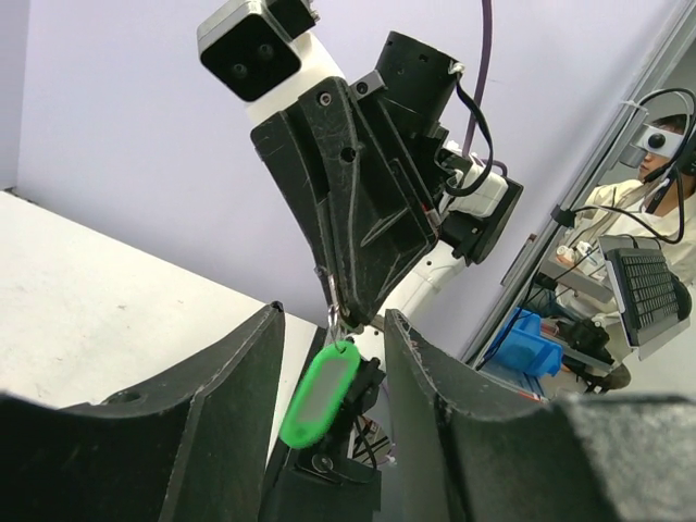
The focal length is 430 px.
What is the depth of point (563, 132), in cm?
72.5
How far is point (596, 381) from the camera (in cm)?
148.3
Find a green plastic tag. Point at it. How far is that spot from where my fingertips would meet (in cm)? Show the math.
Where the fingertips would meet: pixel (331, 315), depth ~ 14.9 cm
Green plastic tag: pixel (324, 385), depth ~ 15.4 cm
Forward = object depth - fingertip depth = 15.4 - 14.9 = 0.5 cm
Right of the fingertips ~ -0.3 cm
Down from the fingertips ~ 2.6 cm
Straight-line distance = sqrt(forward**2 + right**2 + down**2) = sqrt(0.5**2 + (-0.3)**2 + 2.6**2) = 2.7 cm
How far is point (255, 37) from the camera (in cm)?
21.0
